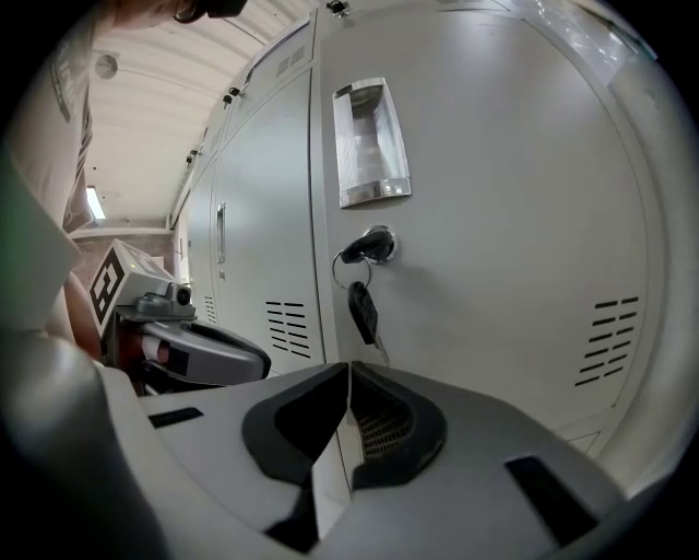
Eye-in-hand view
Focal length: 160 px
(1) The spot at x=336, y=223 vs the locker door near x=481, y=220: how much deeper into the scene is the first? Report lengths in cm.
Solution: 5 cm
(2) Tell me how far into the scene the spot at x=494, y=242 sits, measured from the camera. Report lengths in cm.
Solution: 8 cm
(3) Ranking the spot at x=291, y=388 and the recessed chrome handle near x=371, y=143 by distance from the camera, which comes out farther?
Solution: The recessed chrome handle near x=371, y=143
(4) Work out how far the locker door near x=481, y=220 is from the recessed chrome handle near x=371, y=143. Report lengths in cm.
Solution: 10 cm
